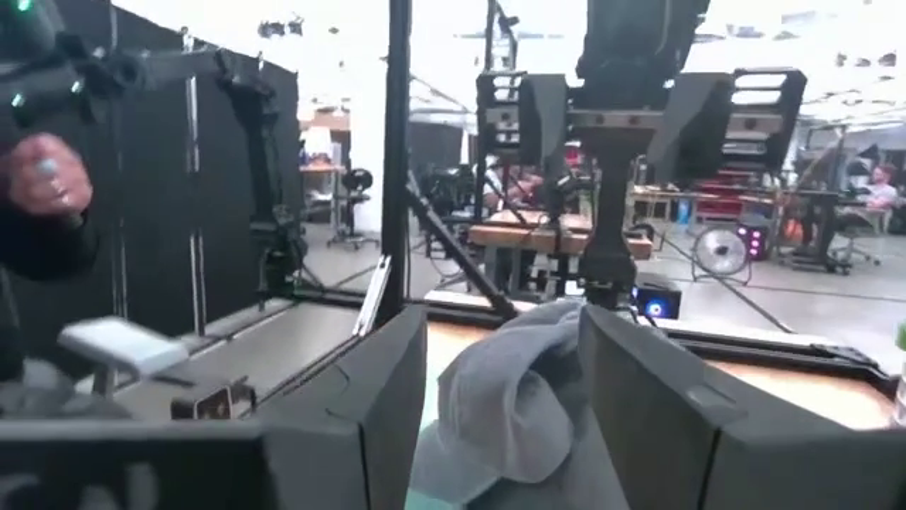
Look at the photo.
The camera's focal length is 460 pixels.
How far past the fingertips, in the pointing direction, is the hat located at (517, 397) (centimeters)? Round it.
about 13 centimeters
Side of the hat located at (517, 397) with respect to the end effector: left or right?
right
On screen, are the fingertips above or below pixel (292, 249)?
below
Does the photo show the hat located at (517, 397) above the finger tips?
no
